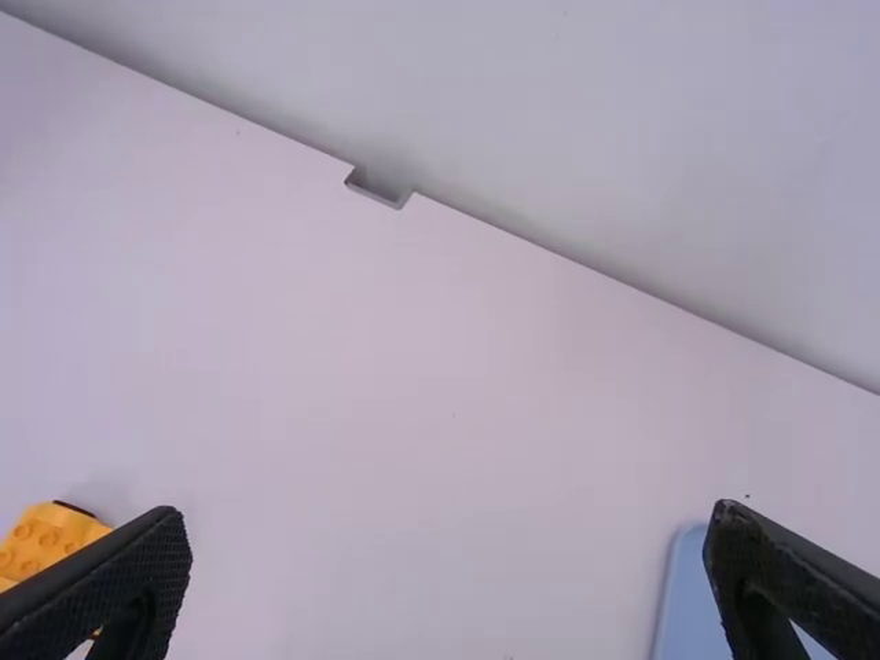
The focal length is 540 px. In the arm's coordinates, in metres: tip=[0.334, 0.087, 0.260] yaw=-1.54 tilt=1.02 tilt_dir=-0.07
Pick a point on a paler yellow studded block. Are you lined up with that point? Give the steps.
Paler yellow studded block: pixel (52, 530)
Where the gripper would land if it went straight down: (371, 633)
Error right in the image ≈ -0.192 m
Error up in the image ≈ 0.049 m
Image right, in the arm's axes = (cos(yaw), sin(yaw)) = (cos(-1.54), sin(-1.54)) = (0.031, -1.000)
Image up, in the arm's axes = (-sin(yaw), cos(yaw)) = (1.000, 0.031)
Move = error right × image right + error up × image up = -0.192 × (0.031, -1.000) + 0.049 × (1.000, 0.031) = (0.043, 0.194) m
Goal = tip + move = (0.334, 0.087) + (0.043, 0.194) = (0.377, 0.281) m
Length of the move = √(0.043² + 0.194²) = 0.199 m
Lined up (within 0.02 m)? 0.199 ≥ 0.02, so no
